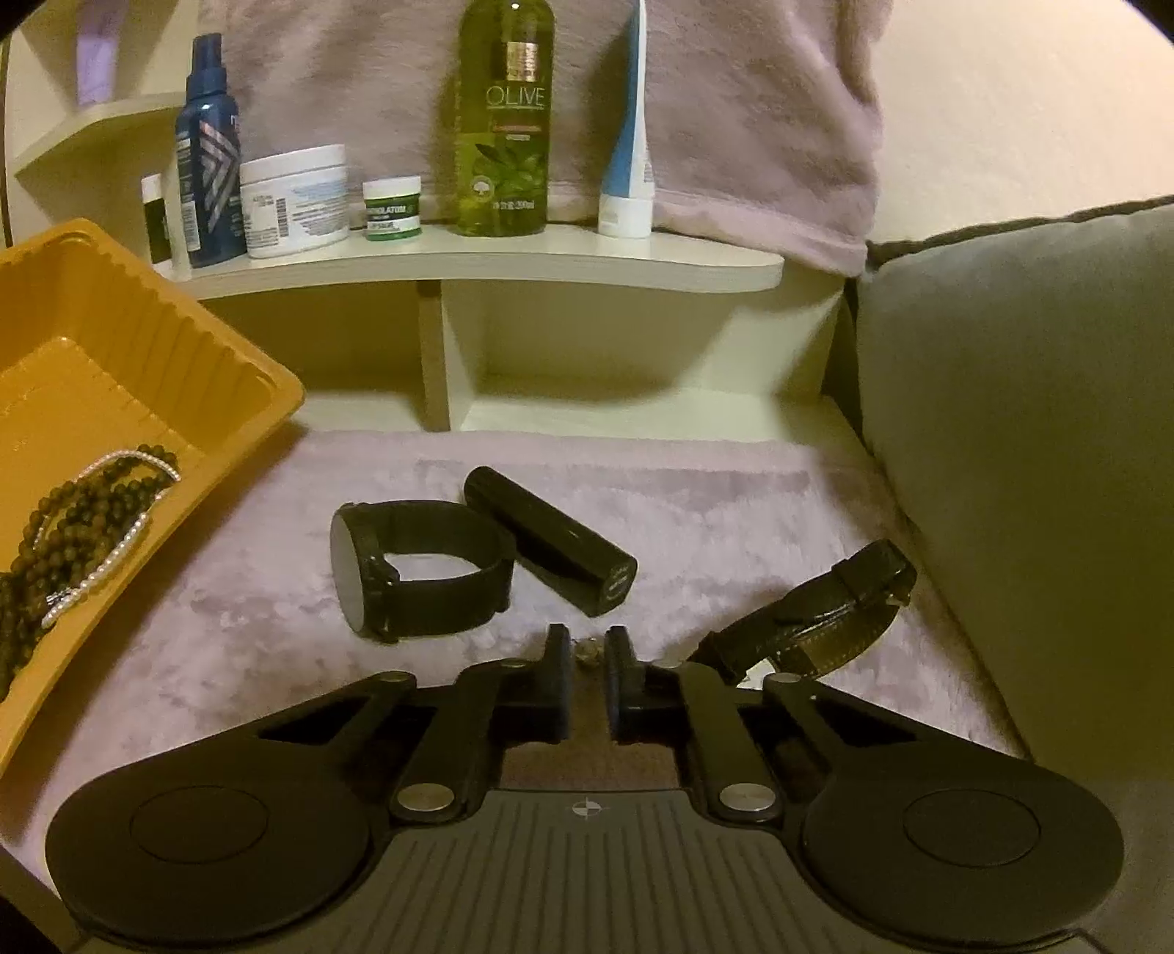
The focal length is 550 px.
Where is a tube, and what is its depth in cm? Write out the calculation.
Position in the image: (549, 544)
Edge pixels: (525, 568), (563, 512)
Size in the image = √((563 - 525)² + (568 - 512)²) = 68 px
Physical size ≈ 2.5 cm
Depth = focal length · physical size / size in the image = 550 · 2.5 / 68 = 20.2 cm
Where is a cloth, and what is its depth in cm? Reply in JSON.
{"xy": [660, 486], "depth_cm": 25.1}
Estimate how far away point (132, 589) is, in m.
0.178
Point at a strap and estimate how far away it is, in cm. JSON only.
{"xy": [814, 610], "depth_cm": 15.0}
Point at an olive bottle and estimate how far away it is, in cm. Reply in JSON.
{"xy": [508, 117], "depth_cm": 21.1}
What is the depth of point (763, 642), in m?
0.150
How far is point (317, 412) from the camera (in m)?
0.307
